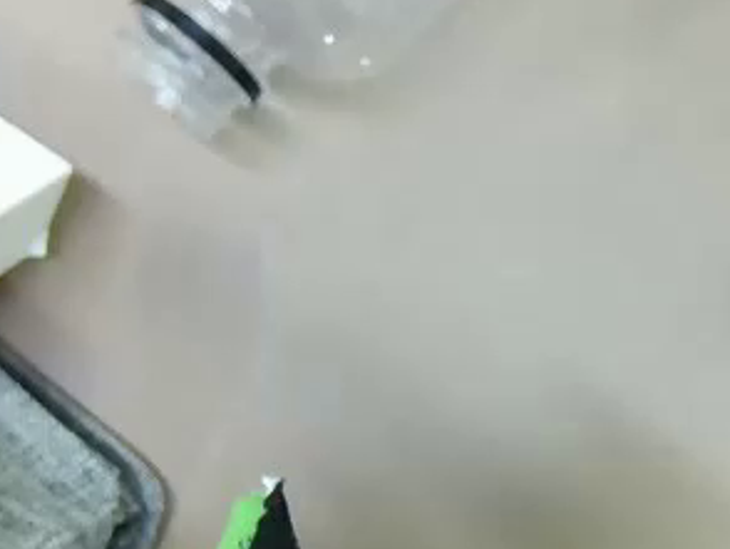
The distance from the camera to the surface at (569, 413) is 0.247 meters.
The depth at the surface at (289, 475) is 0.248 meters.
The distance of the surface at (117, 262) from the surface at (435, 351) is about 0.095 meters.
